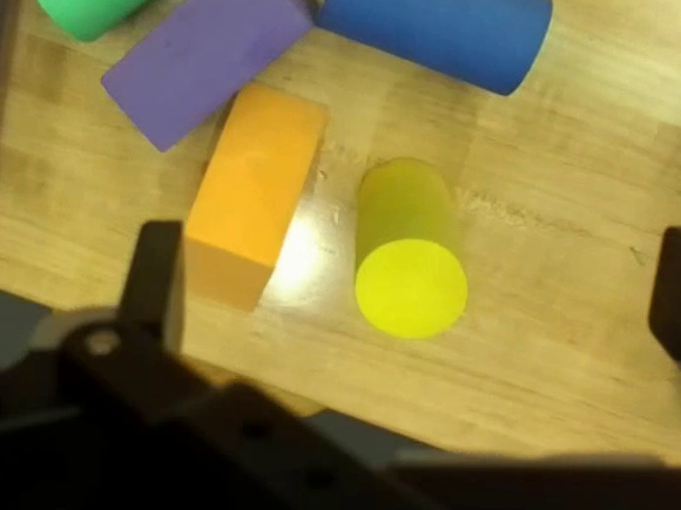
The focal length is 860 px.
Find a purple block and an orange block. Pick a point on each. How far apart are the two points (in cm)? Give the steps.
Purple block: at (209, 43), depth ≈ 31.0 cm
Orange block: at (256, 182), depth ≈ 32.2 cm
Difference across the image ≈ 5.3 cm
Depth difference = 32.2 − 31.0 = 1.2 cm
Distance = √(difference across the image² + depth difference²) = √(5.3² + 1.2²) = 5.4 cm
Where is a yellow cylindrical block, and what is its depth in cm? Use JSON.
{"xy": [410, 285], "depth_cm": 28.0}
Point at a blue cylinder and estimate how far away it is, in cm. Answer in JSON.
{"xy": [435, 9], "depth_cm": 28.7}
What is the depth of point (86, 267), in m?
0.39
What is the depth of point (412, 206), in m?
0.30
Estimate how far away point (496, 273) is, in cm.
36.1
